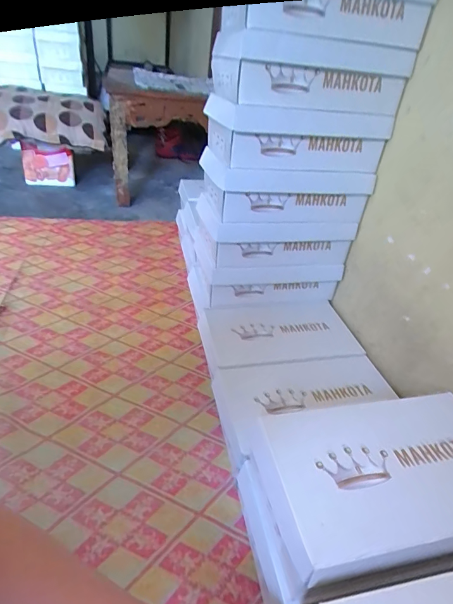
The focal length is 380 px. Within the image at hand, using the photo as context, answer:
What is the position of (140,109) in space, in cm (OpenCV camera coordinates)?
(-27.9, -62.4, 122.7)

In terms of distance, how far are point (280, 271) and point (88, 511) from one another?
0.528 metres

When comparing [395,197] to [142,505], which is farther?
[395,197]

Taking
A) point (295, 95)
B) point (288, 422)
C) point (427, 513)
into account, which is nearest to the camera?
point (427, 513)

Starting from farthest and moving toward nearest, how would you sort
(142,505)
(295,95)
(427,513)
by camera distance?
(295,95)
(142,505)
(427,513)

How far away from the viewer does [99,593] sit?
0.937 ft

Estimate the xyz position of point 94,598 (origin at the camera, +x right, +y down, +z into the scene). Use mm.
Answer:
(-98, 221, 282)

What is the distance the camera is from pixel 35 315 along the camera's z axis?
2.701 feet

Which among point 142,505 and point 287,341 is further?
point 287,341

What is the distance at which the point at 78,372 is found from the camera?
0.719 metres

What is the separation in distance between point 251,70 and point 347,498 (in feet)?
1.906

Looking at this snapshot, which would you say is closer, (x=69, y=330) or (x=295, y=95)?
(x=295, y=95)

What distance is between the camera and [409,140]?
622mm

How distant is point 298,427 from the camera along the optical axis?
17.77 inches

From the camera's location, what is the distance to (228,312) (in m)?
0.790

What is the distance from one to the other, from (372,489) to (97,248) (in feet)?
3.079

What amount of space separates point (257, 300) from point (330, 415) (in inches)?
14.44

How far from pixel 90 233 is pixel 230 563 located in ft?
3.157

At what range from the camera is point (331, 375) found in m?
0.662

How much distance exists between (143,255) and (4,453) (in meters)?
0.655

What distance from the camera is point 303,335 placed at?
0.735m

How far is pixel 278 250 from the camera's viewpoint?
2.450ft

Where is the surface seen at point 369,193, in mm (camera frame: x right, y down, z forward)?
(269, -204, 714)
